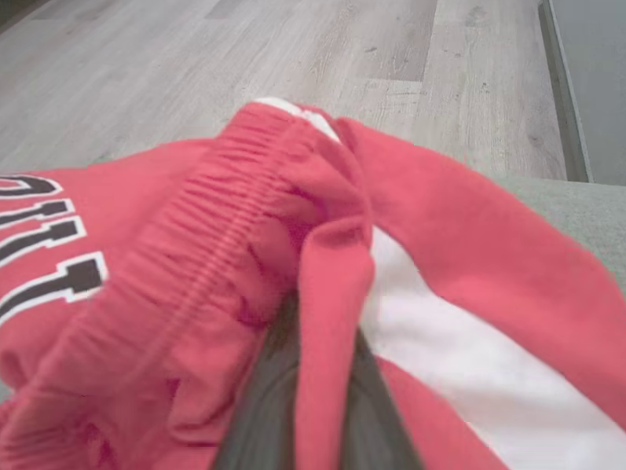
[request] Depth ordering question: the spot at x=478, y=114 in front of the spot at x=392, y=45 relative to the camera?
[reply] Yes.
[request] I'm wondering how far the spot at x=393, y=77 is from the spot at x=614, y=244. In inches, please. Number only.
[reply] 35.9
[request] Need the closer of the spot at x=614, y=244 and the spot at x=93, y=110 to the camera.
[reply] spot at x=614, y=244
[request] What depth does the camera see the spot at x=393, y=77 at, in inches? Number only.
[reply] 39.1
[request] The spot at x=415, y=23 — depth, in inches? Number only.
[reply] 45.7
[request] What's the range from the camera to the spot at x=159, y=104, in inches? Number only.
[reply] 40.3
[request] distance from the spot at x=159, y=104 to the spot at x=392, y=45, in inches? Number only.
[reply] 25.5
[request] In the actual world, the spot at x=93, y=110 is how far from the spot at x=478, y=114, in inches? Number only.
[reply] 38.1
